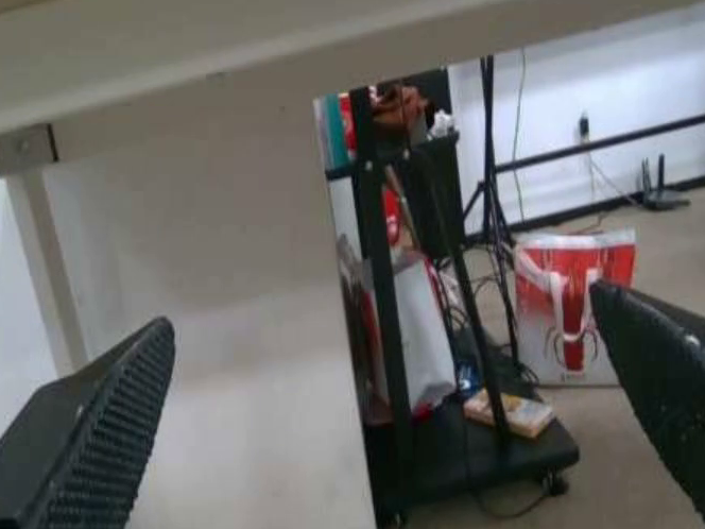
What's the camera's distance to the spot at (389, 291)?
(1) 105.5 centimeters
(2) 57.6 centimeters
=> (1)
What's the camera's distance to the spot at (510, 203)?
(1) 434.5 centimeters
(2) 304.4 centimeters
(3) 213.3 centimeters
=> (2)
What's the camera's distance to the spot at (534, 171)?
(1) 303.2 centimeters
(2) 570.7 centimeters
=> (1)
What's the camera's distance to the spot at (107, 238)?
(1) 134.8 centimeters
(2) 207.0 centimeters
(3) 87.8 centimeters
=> (3)
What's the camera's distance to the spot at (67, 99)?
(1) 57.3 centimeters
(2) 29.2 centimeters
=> (2)
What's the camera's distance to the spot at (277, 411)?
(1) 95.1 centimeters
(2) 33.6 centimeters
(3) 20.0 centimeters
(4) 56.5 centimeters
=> (1)
